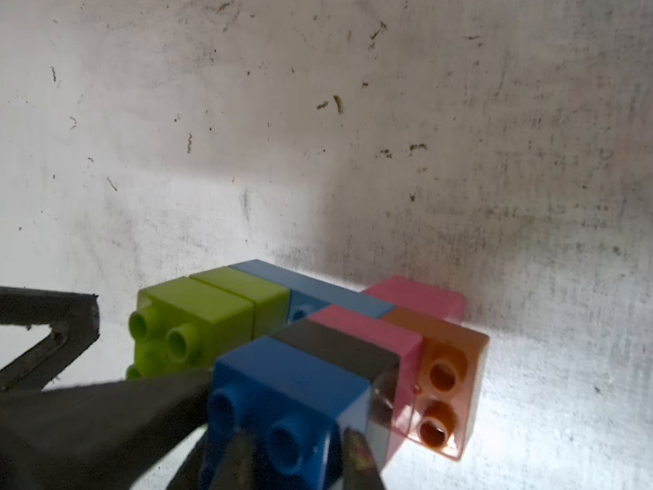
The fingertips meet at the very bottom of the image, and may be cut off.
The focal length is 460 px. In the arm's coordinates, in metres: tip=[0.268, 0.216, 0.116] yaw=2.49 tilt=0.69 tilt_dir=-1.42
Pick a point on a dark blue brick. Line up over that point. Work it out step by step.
Dark blue brick: at (293, 391)
Where the gripper would land: (303, 463)
Error right in the picture ≈ -0.002 m
Error up in the picture ≈ 0.014 m
Picture right, in the arm's axes = (cos(yaw), sin(yaw)) = (cos(2.49), sin(2.49)) = (-0.795, 0.606)
Picture up, in the arm's axes = (-sin(yaw), cos(yaw)) = (-0.606, -0.795)
Move = error right × picture right + error up × picture up = -0.002 × (-0.795, 0.606) + 0.014 × (-0.606, -0.795) = (-0.007, -0.012) m
Goal = tip + move = (0.268, 0.216) + (-0.007, -0.012) = (0.261, 0.204) m
Distance to move = √((-0.007)² + (-0.012)²) = 0.014 m
Lined up to begin with (within 0.02 m)? 0.014 < 0.02, so yes
